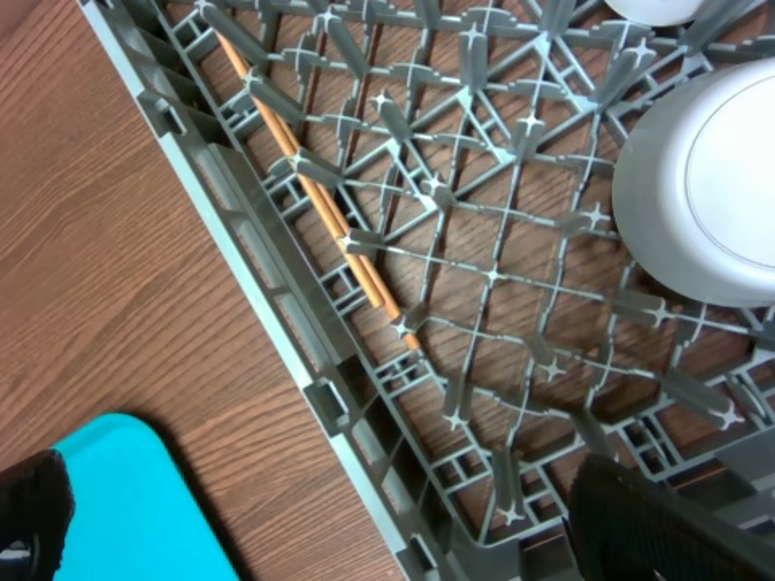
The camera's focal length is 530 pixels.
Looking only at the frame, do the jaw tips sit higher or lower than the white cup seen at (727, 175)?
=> lower
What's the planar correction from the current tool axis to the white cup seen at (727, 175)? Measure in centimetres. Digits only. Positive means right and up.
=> 15.4, 2.9
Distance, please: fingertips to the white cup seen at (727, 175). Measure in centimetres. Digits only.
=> 20.1
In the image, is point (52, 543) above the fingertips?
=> no
